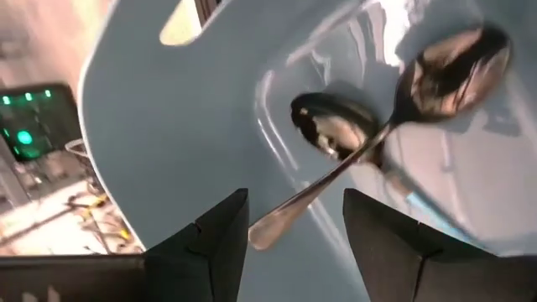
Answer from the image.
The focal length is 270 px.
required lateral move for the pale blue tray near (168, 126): Left
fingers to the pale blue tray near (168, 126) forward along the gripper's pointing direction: 1.5 in
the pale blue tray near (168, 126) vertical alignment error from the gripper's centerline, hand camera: 0.8 in up
